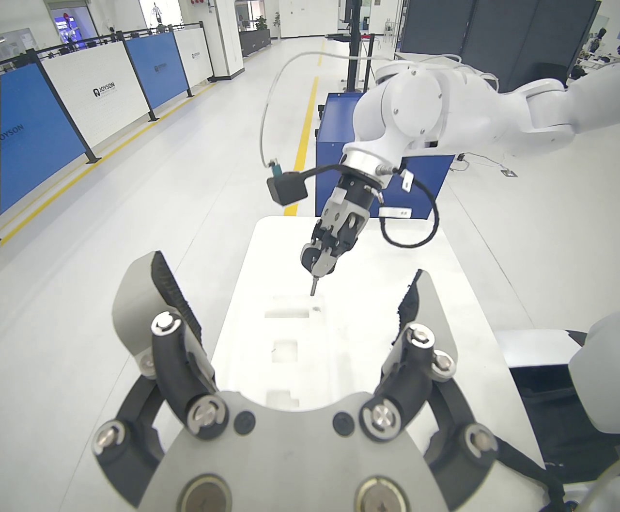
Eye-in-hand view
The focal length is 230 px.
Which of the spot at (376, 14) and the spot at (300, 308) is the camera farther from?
the spot at (376, 14)

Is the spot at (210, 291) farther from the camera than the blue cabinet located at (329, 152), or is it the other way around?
the spot at (210, 291)

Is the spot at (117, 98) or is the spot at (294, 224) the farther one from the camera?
the spot at (117, 98)

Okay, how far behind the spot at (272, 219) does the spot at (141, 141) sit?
88.9 in

